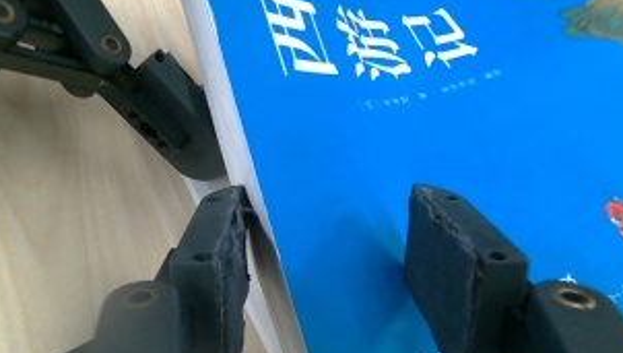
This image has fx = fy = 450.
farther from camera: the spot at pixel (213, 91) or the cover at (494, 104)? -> cover at (494, 104)
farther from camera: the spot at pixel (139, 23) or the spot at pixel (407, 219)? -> spot at pixel (139, 23)
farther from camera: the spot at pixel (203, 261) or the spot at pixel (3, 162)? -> spot at pixel (3, 162)
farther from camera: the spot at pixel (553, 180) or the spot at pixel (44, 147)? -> spot at pixel (44, 147)
